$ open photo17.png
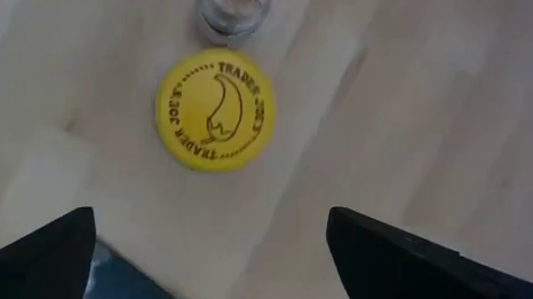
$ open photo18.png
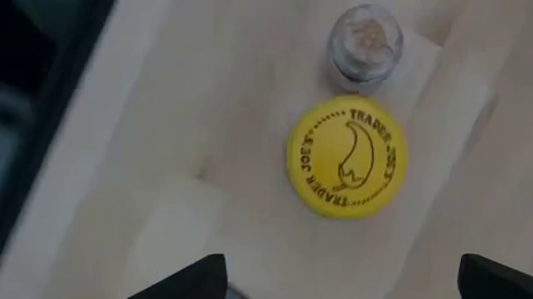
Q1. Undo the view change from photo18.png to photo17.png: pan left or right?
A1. Left.

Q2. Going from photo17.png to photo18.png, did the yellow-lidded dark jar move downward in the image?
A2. Yes.

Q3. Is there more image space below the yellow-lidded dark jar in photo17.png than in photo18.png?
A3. Yes.

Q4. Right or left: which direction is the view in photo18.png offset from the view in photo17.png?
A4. Left.

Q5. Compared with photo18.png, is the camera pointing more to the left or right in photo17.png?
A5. Right.

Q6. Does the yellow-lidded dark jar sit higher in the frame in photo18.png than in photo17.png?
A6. No.

